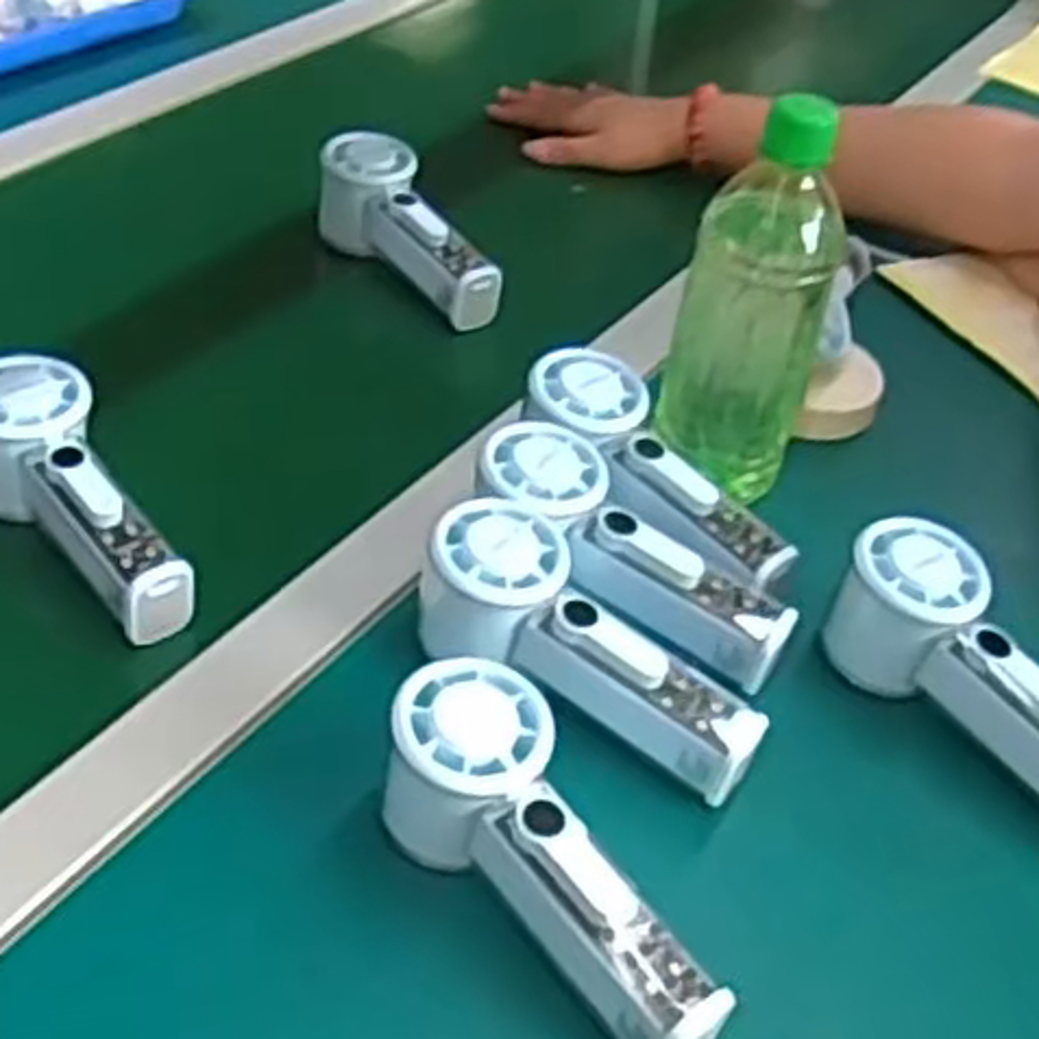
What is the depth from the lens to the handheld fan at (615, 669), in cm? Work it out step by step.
Edge pixels: (426, 555), (765, 735)
Actual size parallel to the image plane ≈ 16.0 cm
Apparent size = √((765 − 426)² + (735 − 555)²) = 384 px
Focal length ≈ 1420 px
Distance = focal length × actual size / apparent size = 1420 × 16.0 / 384 = 59.2 cm
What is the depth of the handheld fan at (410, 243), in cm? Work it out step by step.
Edge pixels: (327, 140), (469, 333)
Actual size parallel to the image plane ≈ 14.5 cm
Apparent size = √((469 − 327)² + (333 − 140)²) = 240 px
Distance = focal length × actual size / apparent size = 1420 × 14.5 / 240 = 85.8 cm
